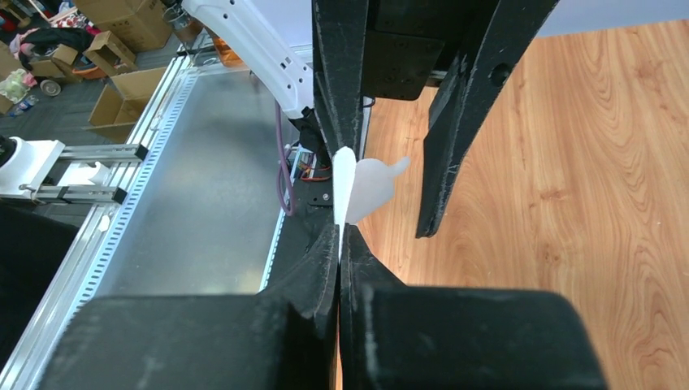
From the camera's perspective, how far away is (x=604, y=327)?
1.294ft

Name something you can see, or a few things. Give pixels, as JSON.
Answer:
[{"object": "filter", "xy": [364, 185]}]

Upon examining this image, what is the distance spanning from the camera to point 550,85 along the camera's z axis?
56.9 centimetres

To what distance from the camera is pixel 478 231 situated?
1.605 ft

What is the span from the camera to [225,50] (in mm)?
849

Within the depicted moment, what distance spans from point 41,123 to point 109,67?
71.1 centimetres

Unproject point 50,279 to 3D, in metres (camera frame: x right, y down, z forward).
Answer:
(-0.760, 0.227, 0.903)

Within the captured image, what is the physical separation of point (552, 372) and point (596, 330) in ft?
1.572

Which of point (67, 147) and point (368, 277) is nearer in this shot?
point (368, 277)

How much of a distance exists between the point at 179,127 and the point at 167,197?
19.1 cm

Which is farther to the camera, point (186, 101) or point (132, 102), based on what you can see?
point (132, 102)

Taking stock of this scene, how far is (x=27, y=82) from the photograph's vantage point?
9.856 feet

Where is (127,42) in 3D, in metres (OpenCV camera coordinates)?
(-1.686, -1.186, 2.723)

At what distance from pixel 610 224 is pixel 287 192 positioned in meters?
0.475

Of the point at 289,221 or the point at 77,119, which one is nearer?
the point at 289,221

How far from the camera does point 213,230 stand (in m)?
0.626

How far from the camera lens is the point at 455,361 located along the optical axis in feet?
0.099

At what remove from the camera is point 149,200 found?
71.2 centimetres
